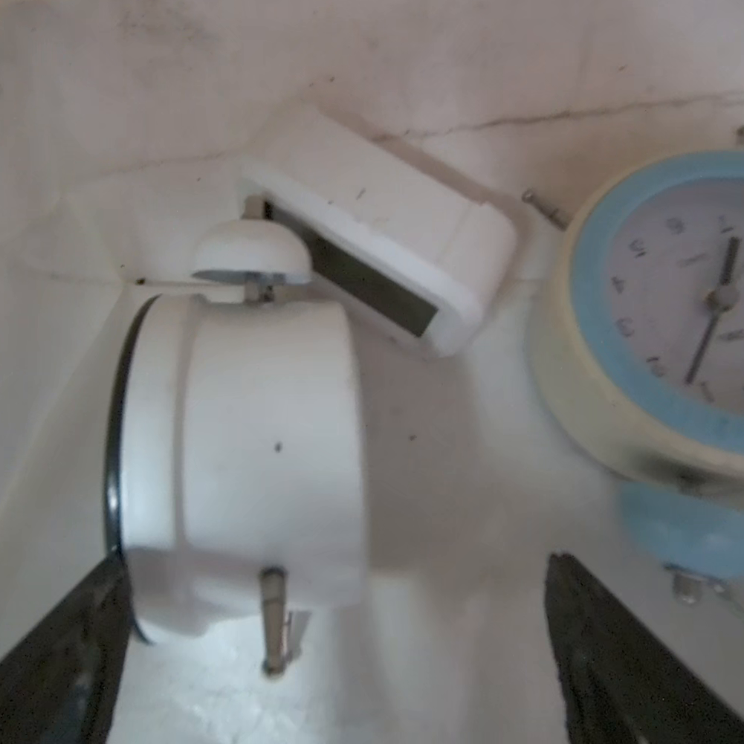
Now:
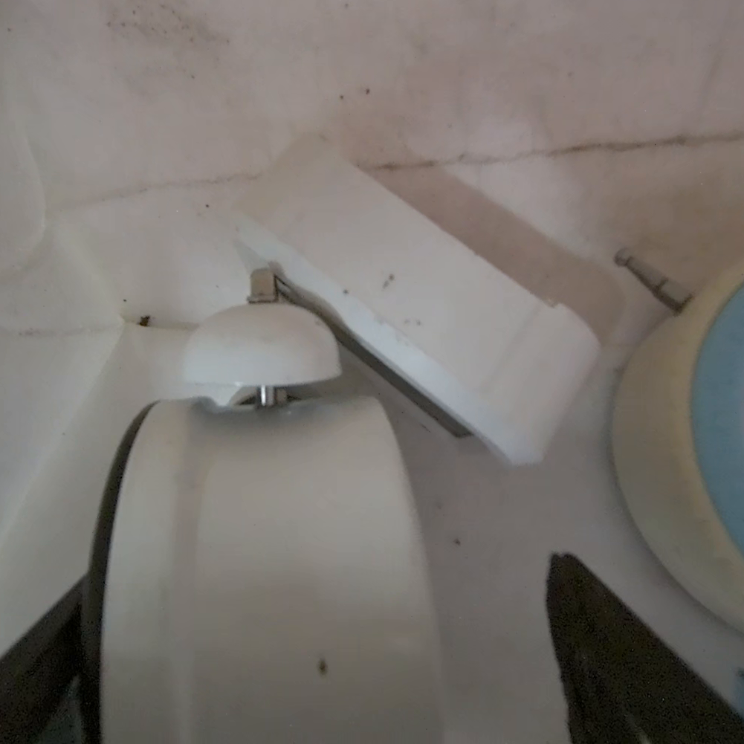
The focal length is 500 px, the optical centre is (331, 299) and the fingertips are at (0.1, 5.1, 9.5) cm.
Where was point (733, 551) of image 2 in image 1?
[601, 373]
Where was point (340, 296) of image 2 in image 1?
[324, 207]
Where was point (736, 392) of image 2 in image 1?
[602, 274]
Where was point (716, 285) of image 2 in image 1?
[587, 201]
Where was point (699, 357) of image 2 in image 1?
[575, 248]
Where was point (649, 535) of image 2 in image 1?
[557, 410]
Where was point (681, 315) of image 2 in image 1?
[566, 230]
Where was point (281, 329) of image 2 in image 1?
[268, 232]
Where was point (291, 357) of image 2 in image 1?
[274, 252]
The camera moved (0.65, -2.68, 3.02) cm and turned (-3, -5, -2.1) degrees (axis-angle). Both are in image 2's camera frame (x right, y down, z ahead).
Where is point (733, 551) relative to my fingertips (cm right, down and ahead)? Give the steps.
Match in image 1: (601, 373)
Lens distortion: small
Corrected for the turn = (601, 373) rotated by (3, 5, 2.1) degrees = (655, 361)
Shift in y = 361 − 551 = -190 px
Pixels from centre = 361 − 299 = 62 px
Depth = (focal length × move down − pixels from centre × move ahead) / shift = (500 × (-2.68) − 62 × 3.02) / (-190) = (-1340 − 187.24) / (-190) = -1527.24 / (-190) = 8.0 cm
Right of the camera ≈ 6.5 cm
Down from the camera ≈ 3.8 cm
From the fingertips = (right, down, depth) − fingertips = (6.5, 3.8, 8.0) − (0.1, 5.1, 9.5) = (6.4, -1.3, -1.5) cm
Between the fingers? no
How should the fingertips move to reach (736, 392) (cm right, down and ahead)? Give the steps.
Match in image 1: (602, 274)
Lens distortion: small
Corrected for the turn = (602, 274) rotated by (3, 5, 2.1) degrees = (664, 257)
Shift in y = 257 − 392 = -135 px
Pixels from centre = 257 − 299 = -42 px
Depth = (focal length × move down − pixels from centre × move ahead) / shift = (500 × (-2.68) − (-42) × 3.02) / (-135) = (-1340 − (-126.84)) / (-135) = -1213.16 / (-135) = 9.0 cm
Right of the camera = (x − centre x) × depth / focal length = (736 − 331) × 9.0 / 500 = 7.3 cm
Down from the camera = (y − centre y) × depth / focal length = (392 − 299) × 9.0 / 500 = 1.7 cm
From the fingertips = (right, down, depth) − fingertips = (7.3, 1.7, 9.0) − (0.1, 5.1, 9.5) = (7.2, -3.4, -0.5) cm
Between the fingers? no
